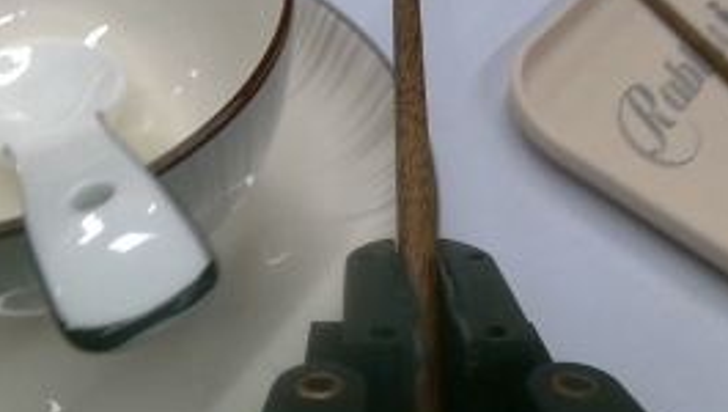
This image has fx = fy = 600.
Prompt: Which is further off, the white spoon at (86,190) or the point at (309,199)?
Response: point at (309,199)

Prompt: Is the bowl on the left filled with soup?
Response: No, there's no soup in it.

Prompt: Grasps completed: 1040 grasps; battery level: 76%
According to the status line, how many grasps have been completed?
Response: 1040 grasps

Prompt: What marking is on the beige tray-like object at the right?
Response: Dark decorative lettering

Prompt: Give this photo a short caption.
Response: Gripper holding a thin wooden stick beside tableware

